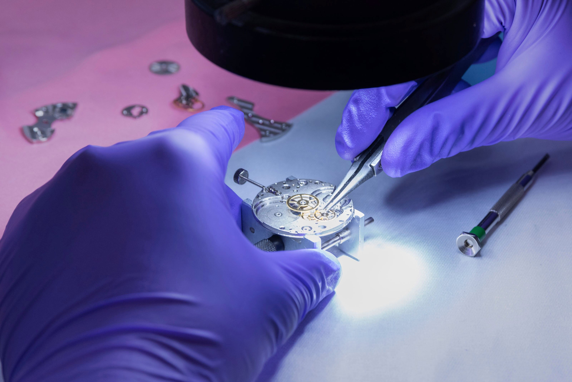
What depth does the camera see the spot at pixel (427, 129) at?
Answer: Roughly 280 mm.
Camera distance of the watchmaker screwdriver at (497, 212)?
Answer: Around 287 mm.
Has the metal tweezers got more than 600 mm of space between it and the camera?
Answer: No
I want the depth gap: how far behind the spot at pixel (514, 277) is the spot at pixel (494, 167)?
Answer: 50 mm behind.
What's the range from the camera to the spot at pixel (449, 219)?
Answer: About 295 mm.
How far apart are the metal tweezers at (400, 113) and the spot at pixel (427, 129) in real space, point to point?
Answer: Straight line: 17 mm.
